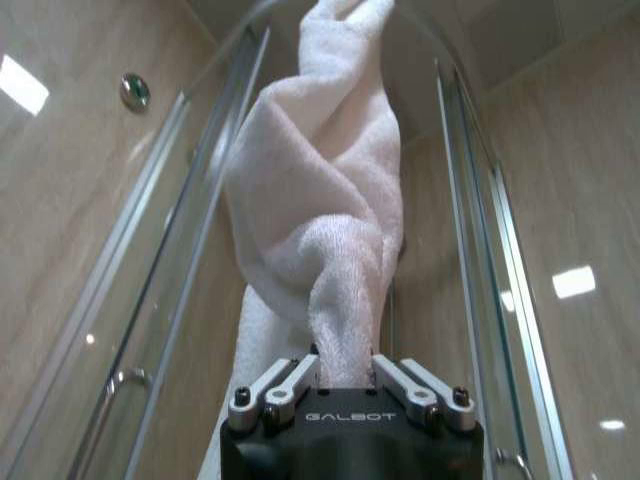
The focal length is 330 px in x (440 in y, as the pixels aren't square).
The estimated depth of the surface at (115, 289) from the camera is 82.9 cm.
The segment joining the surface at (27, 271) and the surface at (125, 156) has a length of 36.2 cm.
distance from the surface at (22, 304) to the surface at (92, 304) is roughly 12.6 cm
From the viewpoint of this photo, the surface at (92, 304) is 78.4 cm away.
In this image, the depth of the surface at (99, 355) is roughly 76.4 cm.
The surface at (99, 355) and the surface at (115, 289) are 12.8 cm apart.
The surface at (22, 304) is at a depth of 71.6 cm.
